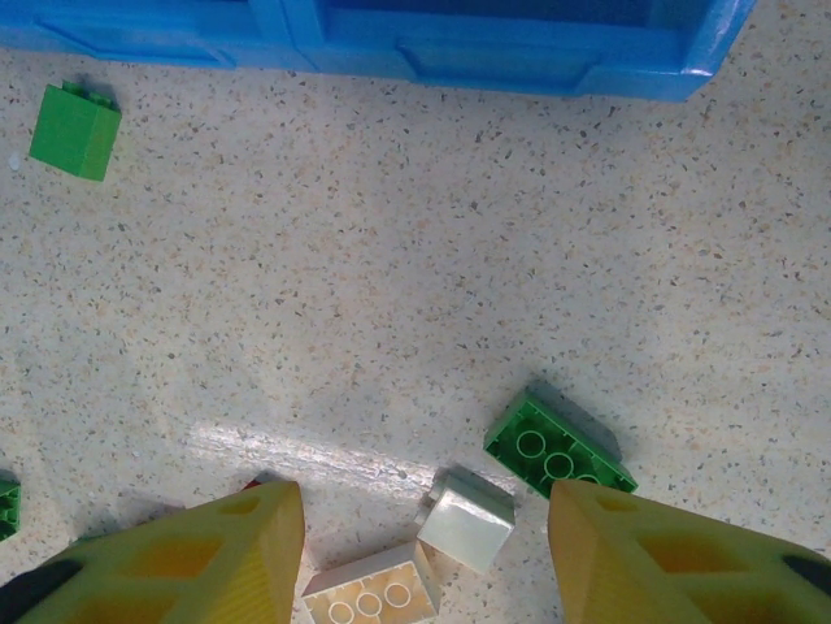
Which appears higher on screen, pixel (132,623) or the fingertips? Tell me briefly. In the frame, the fingertips appear higher than pixel (132,623).
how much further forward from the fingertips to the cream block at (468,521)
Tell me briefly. About 4.3 inches.
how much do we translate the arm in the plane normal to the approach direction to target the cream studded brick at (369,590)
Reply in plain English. 1.0 inches to the left and 6.4 inches down, then it's aligned.
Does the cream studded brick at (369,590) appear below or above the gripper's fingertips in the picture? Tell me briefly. The cream studded brick at (369,590) appears below the gripper's fingertips in the picture.
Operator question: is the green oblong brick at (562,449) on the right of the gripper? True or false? True.
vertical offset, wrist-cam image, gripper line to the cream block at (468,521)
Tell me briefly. The cream block at (468,521) is 5.0 inches down.
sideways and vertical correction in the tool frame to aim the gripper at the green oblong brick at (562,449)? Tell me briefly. Shift 2.5 inches to the right and 3.3 inches down.
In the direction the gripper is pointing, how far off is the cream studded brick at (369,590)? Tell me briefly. Around 3.9 inches forward.
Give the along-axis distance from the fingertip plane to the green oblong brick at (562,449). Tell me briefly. Estimated 4.5 inches.
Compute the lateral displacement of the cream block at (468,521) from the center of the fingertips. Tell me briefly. Maybe 0.9 inches to the right.
